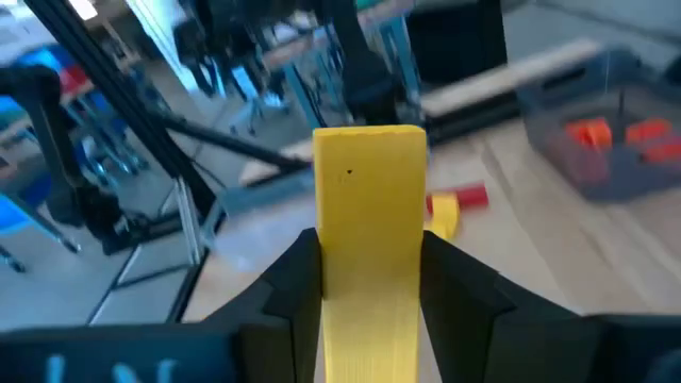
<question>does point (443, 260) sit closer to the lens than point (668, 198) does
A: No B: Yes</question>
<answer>B</answer>
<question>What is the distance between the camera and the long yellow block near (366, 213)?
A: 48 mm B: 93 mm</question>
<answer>B</answer>
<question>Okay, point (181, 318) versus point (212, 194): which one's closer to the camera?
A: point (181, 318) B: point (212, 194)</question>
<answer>A</answer>
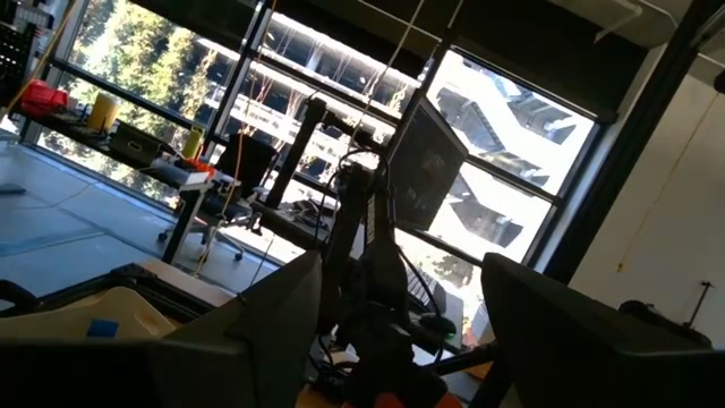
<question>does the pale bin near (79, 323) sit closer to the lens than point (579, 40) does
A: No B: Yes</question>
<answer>B</answer>
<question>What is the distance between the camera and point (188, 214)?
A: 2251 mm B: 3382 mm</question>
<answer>A</answer>
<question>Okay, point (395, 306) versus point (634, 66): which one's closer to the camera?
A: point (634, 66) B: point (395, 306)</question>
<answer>B</answer>
